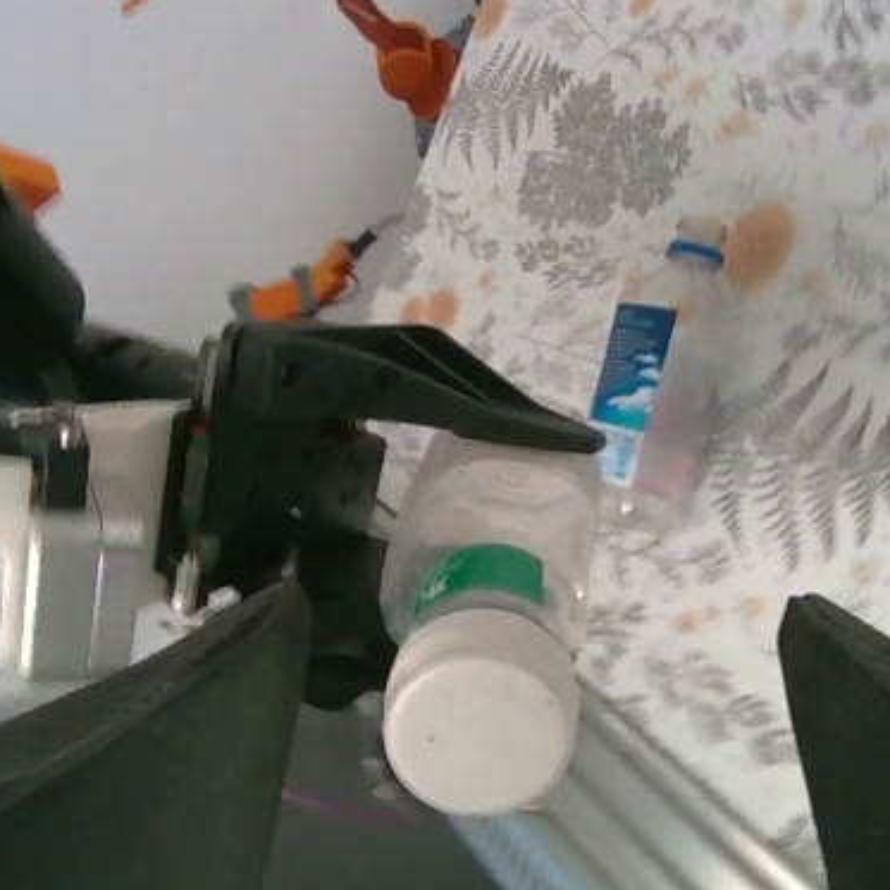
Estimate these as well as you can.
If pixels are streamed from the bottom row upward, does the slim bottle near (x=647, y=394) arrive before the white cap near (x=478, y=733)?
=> no
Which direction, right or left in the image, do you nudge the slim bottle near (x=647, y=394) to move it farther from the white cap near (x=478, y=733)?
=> right
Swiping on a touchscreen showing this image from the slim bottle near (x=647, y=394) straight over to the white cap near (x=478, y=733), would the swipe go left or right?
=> left
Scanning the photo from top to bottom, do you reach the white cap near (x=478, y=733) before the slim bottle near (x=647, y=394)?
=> no
